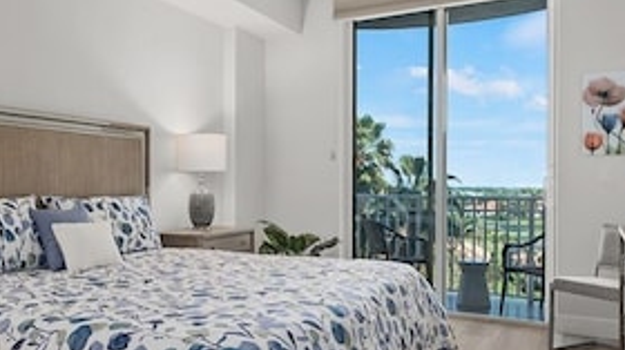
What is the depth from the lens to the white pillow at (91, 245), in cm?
304.3
